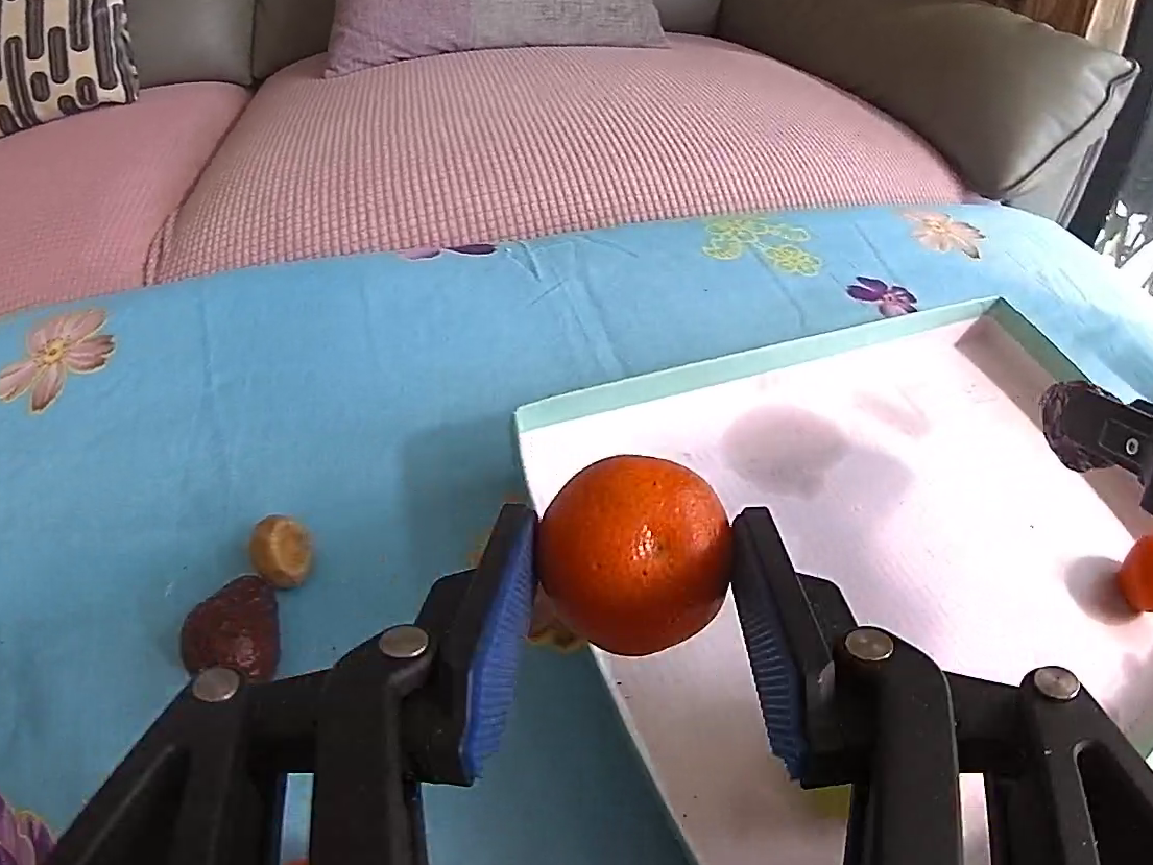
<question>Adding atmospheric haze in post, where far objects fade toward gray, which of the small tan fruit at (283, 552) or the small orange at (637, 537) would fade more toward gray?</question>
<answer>the small tan fruit</answer>
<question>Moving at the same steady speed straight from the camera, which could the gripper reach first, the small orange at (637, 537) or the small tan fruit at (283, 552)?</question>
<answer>the small orange</answer>
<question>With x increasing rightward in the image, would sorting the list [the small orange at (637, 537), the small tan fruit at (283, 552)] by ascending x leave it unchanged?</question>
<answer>no</answer>
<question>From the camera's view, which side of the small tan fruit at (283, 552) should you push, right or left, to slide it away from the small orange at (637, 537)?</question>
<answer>right</answer>
